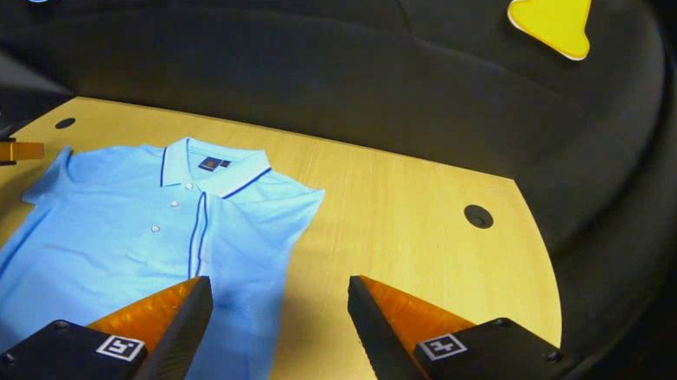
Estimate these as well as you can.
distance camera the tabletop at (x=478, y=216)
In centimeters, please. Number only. 40.8
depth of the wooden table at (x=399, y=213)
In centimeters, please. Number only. 38.2
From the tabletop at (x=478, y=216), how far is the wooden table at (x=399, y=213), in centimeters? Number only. 14.6
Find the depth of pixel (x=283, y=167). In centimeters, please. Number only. 41.3
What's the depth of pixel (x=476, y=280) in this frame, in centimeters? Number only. 31.0
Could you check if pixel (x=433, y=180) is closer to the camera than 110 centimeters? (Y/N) Y
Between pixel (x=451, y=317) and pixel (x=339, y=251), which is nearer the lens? pixel (x=451, y=317)
